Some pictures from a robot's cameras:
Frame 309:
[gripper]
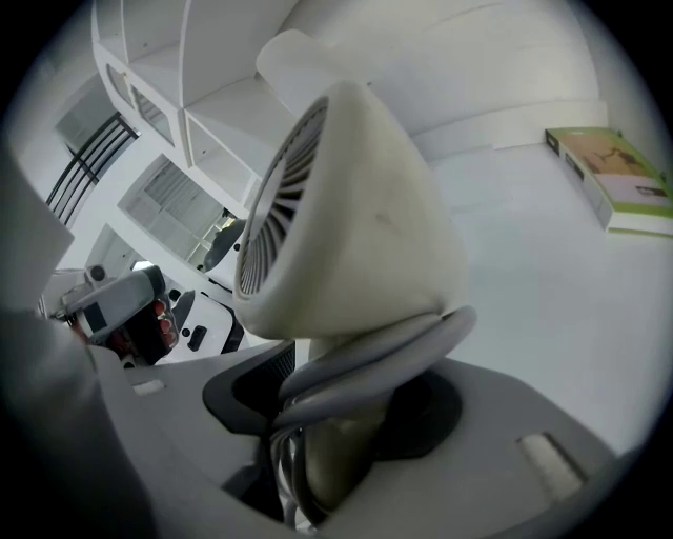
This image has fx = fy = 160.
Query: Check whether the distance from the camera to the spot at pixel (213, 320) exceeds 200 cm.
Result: No.
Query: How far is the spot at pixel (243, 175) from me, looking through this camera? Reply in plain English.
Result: Its depth is about 51.4 cm.
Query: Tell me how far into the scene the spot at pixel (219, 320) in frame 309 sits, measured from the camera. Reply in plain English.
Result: I'd estimate 85.0 cm.
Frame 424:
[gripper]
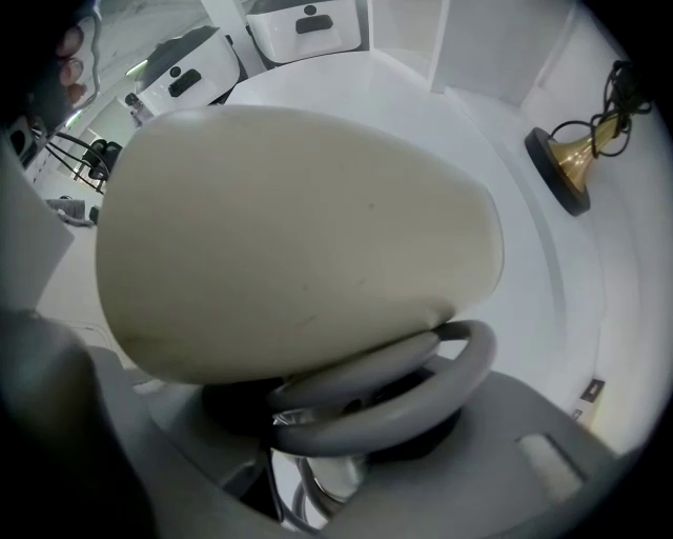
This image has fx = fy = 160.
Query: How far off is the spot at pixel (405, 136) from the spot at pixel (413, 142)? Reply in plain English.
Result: It comes to 1.2 cm.
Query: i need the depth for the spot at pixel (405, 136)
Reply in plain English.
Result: 13.0 cm from the camera.
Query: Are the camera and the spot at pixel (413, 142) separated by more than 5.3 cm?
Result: Yes.
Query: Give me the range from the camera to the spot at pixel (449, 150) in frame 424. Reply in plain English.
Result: Roughly 12.0 cm.
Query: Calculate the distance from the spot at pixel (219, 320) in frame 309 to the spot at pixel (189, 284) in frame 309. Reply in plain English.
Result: Close to 90.4 cm.
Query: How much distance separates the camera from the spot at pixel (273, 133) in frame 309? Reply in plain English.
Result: 32.5 cm.
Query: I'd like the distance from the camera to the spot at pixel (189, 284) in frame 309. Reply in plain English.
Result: Estimated at 130.3 cm.
